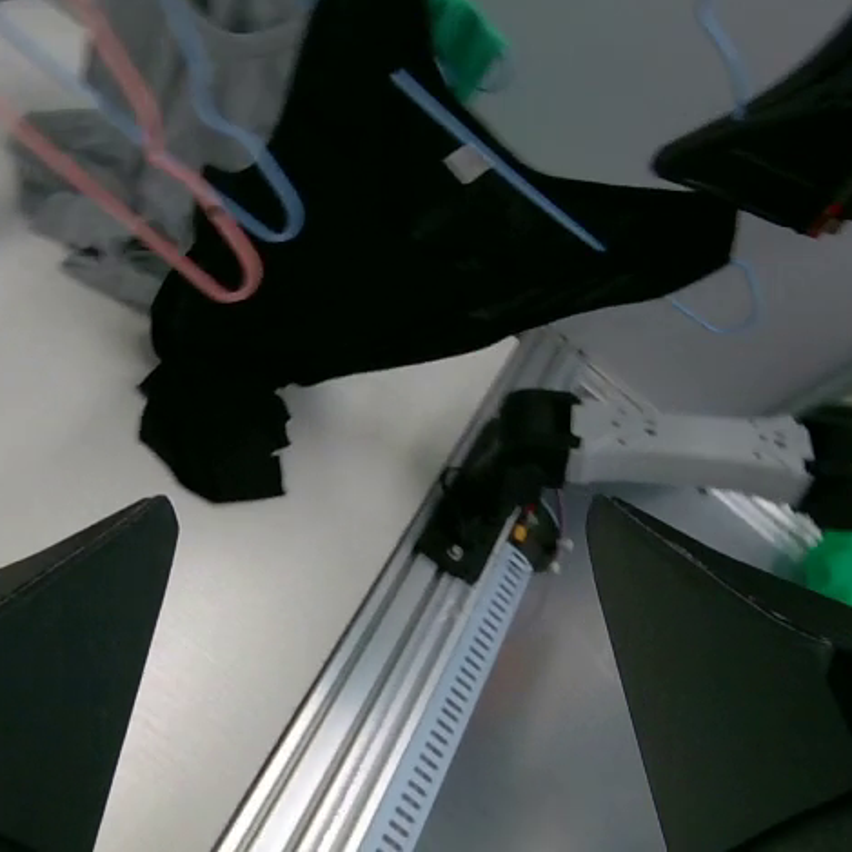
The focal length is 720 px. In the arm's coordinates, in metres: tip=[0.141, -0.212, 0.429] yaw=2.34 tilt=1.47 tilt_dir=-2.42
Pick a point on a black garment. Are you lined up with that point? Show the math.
Black garment: pixel (415, 266)
Where the gripper would land if lowered vertically: (111, 767)
Offset right in the image ≈ 0.100 m
Offset up in the image ≈ 0.272 m
Image right, in the arm's axes = (cos(yaw), sin(yaw)) = (cos(2.34), sin(2.34)) = (-0.696, 0.718)
Image up, in the arm's axes = (-sin(yaw), cos(yaw)) = (-0.718, -0.696)
Move = offset right · image right + offset up · image up = 0.100 · (-0.696, 0.718) + 0.272 · (-0.718, -0.696) = (-0.265, -0.118) m
Goal = tip + move = (0.141, -0.212) + (-0.265, -0.118) = (-0.124, -0.330) m
Distance to move = √((-0.265)² + (-0.118)²) = 0.290 m
Lined up (within 0.02 m)? 0.290 ≥ 0.02, so no
